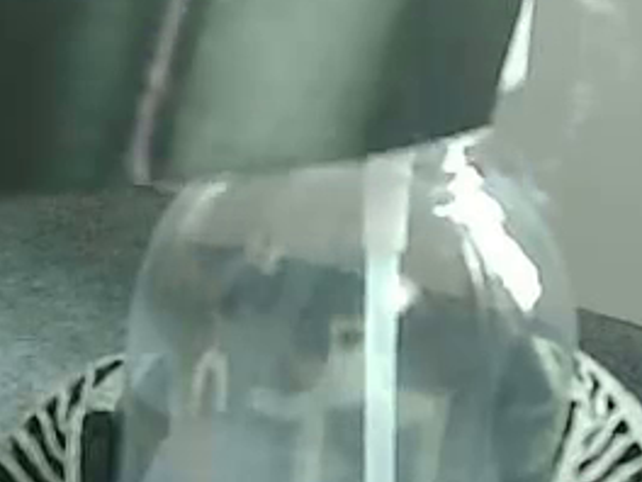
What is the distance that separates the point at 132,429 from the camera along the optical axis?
4.49 inches

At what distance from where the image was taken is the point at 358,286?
0.348 ft

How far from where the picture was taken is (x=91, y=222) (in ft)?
1.738

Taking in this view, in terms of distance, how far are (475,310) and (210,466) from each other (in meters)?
0.031

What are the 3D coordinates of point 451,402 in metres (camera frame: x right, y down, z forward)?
(0.013, 0.016, 0.110)

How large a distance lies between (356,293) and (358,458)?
1.7cm

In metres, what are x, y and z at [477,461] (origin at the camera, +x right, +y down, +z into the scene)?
(0.016, 0.022, 0.112)

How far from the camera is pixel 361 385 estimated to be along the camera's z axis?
108 mm

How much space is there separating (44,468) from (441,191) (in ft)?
0.150

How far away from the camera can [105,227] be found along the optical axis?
1.725ft

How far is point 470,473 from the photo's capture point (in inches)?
4.42

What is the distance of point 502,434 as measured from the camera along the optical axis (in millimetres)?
112

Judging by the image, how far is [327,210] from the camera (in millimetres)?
105

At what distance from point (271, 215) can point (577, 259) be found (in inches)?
16.10

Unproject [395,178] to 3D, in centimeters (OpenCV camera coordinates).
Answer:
(0.7, -0.6, 10.4)

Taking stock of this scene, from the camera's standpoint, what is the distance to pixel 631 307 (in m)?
0.494

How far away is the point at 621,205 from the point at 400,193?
396 mm
